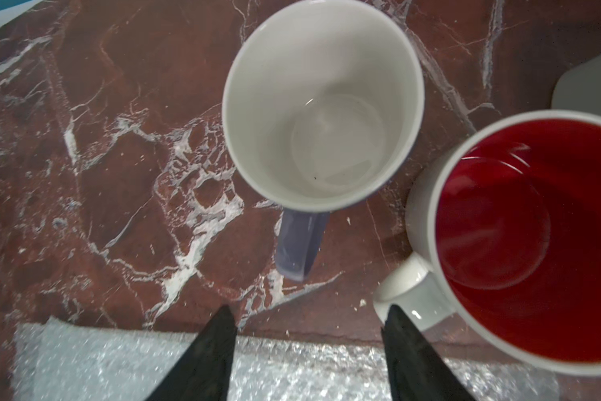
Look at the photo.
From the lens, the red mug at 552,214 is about 0.148 metres away.
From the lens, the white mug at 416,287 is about 0.115 metres away.
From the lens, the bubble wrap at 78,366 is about 0.223 metres away.
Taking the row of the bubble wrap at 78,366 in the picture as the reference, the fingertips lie above it.
